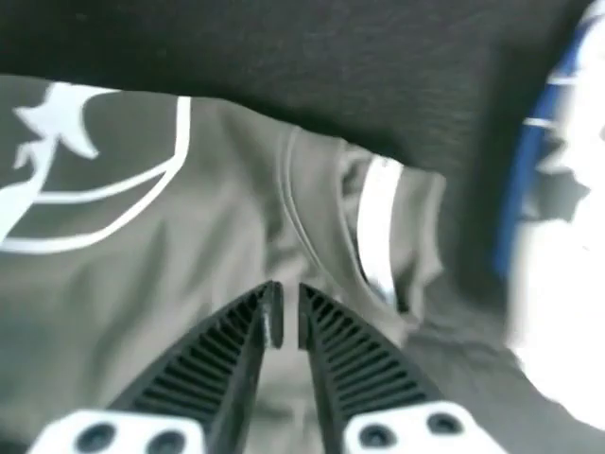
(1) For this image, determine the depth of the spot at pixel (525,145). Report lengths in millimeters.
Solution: 195 millimeters.
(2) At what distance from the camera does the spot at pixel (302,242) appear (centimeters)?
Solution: 19.2 centimeters.
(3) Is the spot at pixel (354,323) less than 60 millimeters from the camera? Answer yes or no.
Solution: No.
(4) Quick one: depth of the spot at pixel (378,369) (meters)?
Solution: 0.092 meters.
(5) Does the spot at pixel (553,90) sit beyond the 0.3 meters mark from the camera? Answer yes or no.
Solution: No.
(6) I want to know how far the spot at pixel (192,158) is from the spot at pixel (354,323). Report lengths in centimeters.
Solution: 11.5 centimeters.
